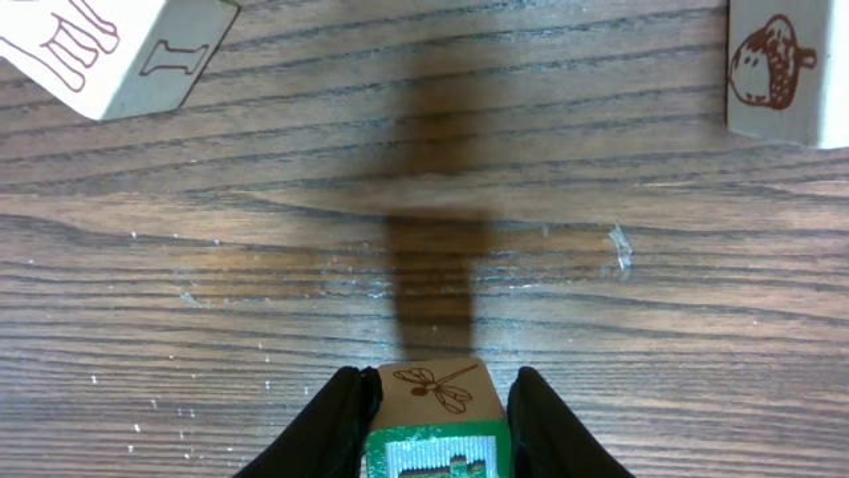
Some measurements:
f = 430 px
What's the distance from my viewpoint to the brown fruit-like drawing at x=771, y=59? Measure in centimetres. 8.7 cm.
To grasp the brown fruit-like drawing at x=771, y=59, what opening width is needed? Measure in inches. 0.7 in.
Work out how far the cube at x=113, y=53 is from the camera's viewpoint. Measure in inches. 3.0 in.
